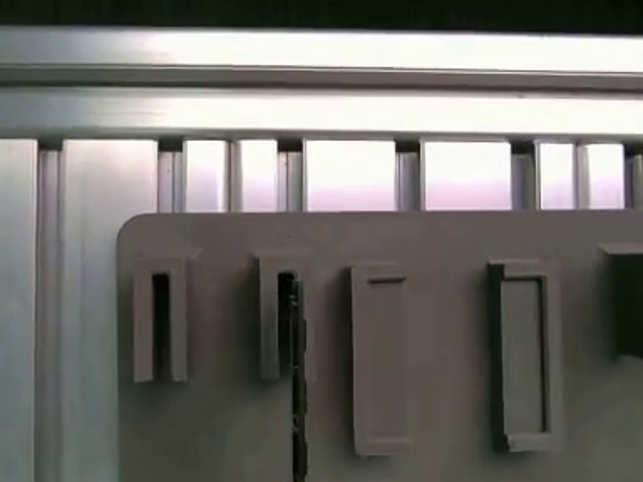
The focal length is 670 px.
**Question:** Any idea how far pixel (523, 131) is from pixel (586, 268) in centimetres? Round it. Leave out the unit.
**Answer:** 5

**Question:** What distance is pixel (20, 51) from the camera at in centimetres? Round it. Leave out the unit.
**Answer:** 21

**Question:** What's the as-the-crow-flies distance from pixel (591, 174) to pixel (372, 343) in centimetres? Round it. Leave out the unit.
**Answer:** 10

**Question:** What depth would a depth sensor at the camera report for pixel (586, 268) in centimetres? Round it. Leave out the unit.
**Answer:** 23

**Question:** So how far away from us is pixel (591, 174) in this picture in centimetres? Round it. Leave out the unit.
**Answer:** 23

**Question:** distance pixel (468, 186) and pixel (20, 51)
Report lengths in centimetres. Round it. Leave out the unit.
**Answer:** 15

**Question:** Give me the range from the camera to pixel (372, 343). Report lengths in centimetres. Round it. Leave out the unit.
**Answer:** 21

**Question:** Depth reading at pixel (226, 77) in centimetres? Round it. Leave out the unit.
**Answer:** 22

